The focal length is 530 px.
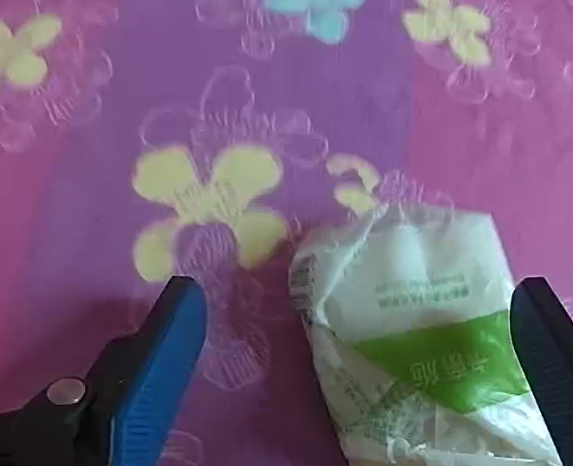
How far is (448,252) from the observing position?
0.424 ft

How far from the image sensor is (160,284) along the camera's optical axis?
0.138 m

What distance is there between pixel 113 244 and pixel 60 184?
2.5cm

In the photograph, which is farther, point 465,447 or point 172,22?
point 172,22

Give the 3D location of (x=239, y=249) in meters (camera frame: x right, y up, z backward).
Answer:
(-0.013, -0.005, -0.144)

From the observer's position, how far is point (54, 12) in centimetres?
16.5

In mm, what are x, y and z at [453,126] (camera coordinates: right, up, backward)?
(55, 34, -165)

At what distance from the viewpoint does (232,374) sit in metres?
0.132

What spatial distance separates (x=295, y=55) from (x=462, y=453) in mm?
129

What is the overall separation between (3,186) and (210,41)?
82 millimetres

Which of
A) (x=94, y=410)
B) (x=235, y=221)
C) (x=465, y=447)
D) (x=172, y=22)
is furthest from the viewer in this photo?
(x=172, y=22)

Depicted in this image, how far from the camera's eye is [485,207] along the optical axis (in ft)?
0.513

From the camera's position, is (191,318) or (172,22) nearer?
(191,318)

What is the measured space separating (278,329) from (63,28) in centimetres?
12.2

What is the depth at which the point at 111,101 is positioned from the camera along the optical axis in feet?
0.510

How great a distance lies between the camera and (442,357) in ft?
0.384

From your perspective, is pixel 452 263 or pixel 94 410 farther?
pixel 452 263

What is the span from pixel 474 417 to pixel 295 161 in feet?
0.284

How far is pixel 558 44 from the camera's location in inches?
7.33

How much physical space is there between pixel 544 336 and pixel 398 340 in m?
0.035

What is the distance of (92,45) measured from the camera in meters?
0.162

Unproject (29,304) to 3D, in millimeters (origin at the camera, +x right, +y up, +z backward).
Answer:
(-69, -21, -132)

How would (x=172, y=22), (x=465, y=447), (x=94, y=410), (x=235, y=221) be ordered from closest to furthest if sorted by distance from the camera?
(x=94, y=410) → (x=465, y=447) → (x=235, y=221) → (x=172, y=22)
